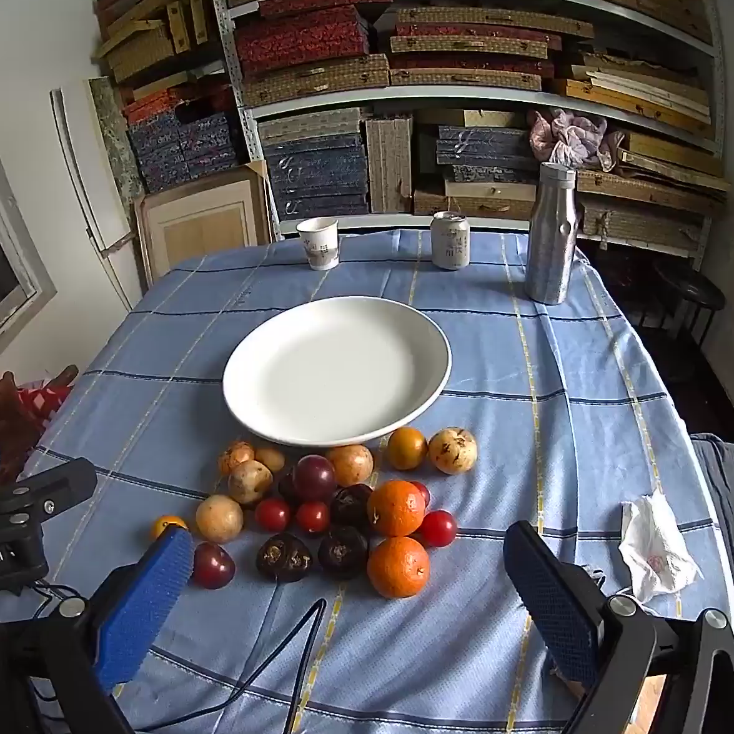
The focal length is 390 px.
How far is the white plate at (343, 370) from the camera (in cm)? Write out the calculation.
Physical size ~ 25.3 cm
Edges: (223, 387), (450, 355)
Size in pixels = sqrt((450 - 223)**2 + (387 - 355)**2) = 229 px
Depth = focal length * physical size / size in pixels = 390 * 25.3 / 229 = 43.1 cm
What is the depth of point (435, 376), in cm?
39.8
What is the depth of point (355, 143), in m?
1.164
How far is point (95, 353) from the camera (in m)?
1.351
